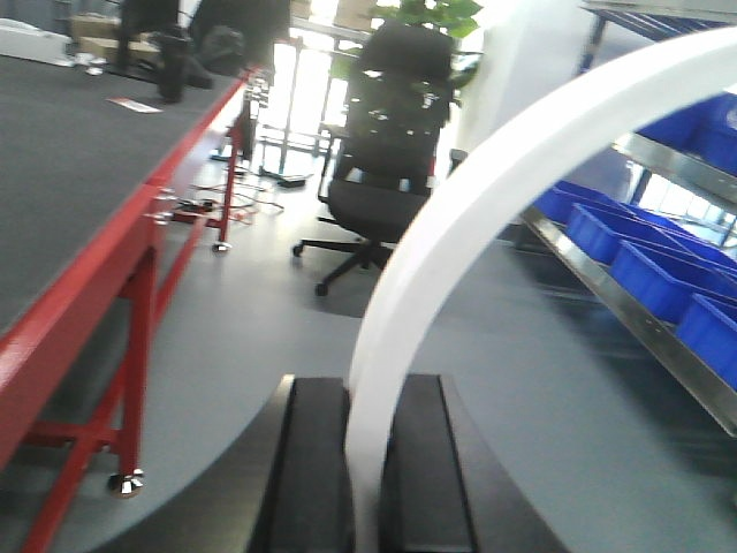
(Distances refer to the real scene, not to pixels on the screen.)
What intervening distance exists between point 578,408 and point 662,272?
21.74 inches

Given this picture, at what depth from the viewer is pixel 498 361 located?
2.17 m

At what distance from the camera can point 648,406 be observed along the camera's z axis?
210.4cm

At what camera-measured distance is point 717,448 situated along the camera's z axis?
1949mm

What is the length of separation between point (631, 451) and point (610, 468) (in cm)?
14.6

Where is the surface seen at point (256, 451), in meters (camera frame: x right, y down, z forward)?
(-0.015, 0.030, 0.085)

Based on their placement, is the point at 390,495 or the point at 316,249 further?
the point at 316,249

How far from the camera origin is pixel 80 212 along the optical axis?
0.91m

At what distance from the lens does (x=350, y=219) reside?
2.18 meters

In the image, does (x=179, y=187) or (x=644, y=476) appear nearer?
(x=179, y=187)

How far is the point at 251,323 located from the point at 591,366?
1344mm

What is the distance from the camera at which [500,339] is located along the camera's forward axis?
2321 mm

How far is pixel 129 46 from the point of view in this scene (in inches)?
70.37

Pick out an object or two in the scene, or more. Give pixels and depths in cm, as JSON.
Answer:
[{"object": "red-framed dark tabletop", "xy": [68, 173], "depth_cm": 103.1}, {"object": "slim white curved plastic pipe", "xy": [508, 157], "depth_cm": 8.4}, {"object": "grey floor", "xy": [230, 335], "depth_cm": 198.9}]

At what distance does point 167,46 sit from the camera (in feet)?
5.02

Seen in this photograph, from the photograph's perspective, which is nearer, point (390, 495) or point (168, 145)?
point (390, 495)

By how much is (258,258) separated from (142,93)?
1.02 m

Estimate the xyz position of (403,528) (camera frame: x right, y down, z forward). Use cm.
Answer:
(0.6, 3.5, 7.2)
